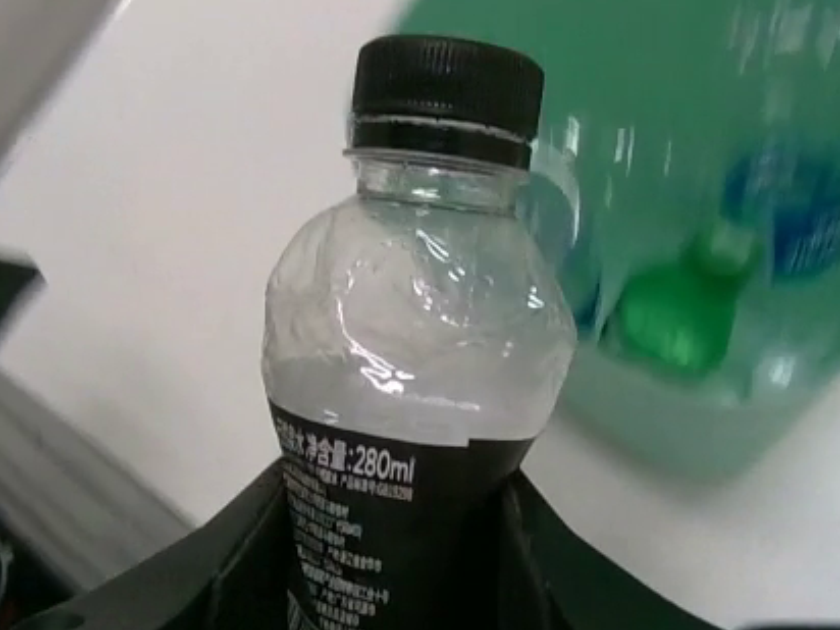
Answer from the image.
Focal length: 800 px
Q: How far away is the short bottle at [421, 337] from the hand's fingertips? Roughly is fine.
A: Approximately 4 cm
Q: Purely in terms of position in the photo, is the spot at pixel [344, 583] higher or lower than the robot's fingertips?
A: Lower
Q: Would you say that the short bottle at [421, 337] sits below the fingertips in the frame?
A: No
